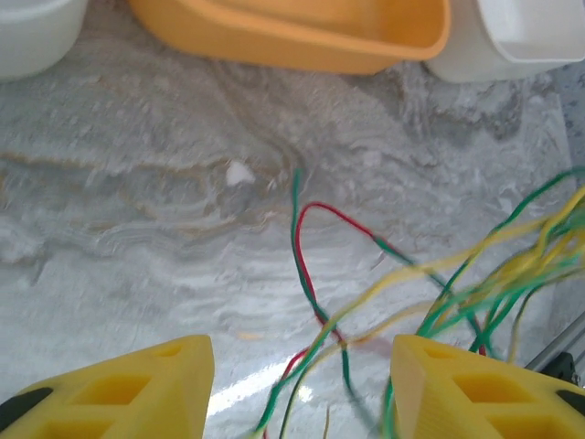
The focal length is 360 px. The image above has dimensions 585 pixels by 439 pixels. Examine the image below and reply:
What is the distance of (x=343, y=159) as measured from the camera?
0.307m

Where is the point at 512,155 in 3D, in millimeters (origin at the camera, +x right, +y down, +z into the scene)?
(283, -84, 467)

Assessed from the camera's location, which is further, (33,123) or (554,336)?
(554,336)

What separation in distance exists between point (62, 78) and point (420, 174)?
11.96 inches

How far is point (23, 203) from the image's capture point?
0.184 metres

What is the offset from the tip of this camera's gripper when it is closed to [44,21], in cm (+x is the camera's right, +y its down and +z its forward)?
(-9.9, -11.2, 4.4)

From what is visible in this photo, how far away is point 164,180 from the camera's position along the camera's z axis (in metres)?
0.224

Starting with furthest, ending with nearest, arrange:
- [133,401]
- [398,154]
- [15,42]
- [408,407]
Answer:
1. [398,154]
2. [15,42]
3. [408,407]
4. [133,401]

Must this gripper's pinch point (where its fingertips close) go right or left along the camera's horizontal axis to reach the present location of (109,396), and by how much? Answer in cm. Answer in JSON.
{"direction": "left", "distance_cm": 3.9}

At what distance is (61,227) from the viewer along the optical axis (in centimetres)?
19.3

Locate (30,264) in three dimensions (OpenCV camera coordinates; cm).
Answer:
(-13.8, 2.3, 18.4)

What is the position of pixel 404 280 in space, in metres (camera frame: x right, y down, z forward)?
(0.101, 0.056, 0.336)

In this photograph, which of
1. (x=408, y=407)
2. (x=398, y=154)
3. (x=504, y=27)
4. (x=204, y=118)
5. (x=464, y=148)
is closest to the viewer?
(x=408, y=407)

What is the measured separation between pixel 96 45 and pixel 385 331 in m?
0.301

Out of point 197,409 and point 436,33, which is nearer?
point 197,409

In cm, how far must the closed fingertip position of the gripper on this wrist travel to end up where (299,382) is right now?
19.3

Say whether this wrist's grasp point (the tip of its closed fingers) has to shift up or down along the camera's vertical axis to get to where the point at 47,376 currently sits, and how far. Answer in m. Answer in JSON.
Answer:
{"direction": "down", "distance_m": 0.046}

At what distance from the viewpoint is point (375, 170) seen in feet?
1.070

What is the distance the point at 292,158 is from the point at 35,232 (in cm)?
17.1

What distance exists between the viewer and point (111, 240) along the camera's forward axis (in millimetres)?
205

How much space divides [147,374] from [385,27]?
34.3 centimetres

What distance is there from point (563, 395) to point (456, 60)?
1.176 ft

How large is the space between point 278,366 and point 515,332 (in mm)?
337

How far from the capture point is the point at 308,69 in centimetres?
27.7

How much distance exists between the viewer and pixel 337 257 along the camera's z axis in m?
0.294

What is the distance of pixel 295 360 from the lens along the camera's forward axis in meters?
0.265

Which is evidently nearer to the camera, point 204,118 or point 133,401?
point 133,401
